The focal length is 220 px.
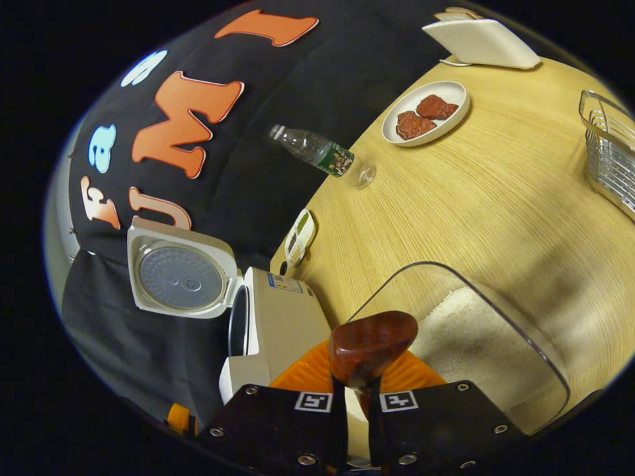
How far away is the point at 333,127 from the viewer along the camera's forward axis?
1.767 feet

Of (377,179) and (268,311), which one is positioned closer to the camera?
(268,311)

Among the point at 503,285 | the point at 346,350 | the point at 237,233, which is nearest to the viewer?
the point at 346,350

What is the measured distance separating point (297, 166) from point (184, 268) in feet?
1.53

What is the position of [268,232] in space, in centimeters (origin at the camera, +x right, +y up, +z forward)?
(-19.6, 2.6, 83.3)

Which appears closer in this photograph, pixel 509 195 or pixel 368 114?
pixel 509 195

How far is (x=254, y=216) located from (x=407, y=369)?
2.460 ft

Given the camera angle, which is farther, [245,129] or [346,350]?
[245,129]

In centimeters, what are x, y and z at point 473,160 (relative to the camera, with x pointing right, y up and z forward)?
(19.4, 11.8, 20.1)

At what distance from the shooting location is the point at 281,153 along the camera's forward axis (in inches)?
23.17

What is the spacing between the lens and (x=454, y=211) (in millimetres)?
214

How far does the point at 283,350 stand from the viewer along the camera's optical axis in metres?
0.21

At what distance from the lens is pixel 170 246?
0.30 metres

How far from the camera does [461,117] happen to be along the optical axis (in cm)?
21.0

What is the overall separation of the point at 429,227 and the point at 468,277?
0.09 m

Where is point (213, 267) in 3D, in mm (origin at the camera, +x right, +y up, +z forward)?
(-199, -60, 364)

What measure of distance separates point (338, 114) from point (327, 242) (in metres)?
0.41

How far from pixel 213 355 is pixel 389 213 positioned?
124.6 cm

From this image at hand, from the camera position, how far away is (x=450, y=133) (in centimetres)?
24.5

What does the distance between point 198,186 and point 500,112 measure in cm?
80.1

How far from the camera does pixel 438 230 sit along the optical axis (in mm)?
228

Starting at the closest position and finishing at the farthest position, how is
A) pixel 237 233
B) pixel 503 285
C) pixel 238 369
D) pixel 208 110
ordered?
pixel 503 285 → pixel 238 369 → pixel 208 110 → pixel 237 233

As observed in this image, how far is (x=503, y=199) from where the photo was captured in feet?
0.51
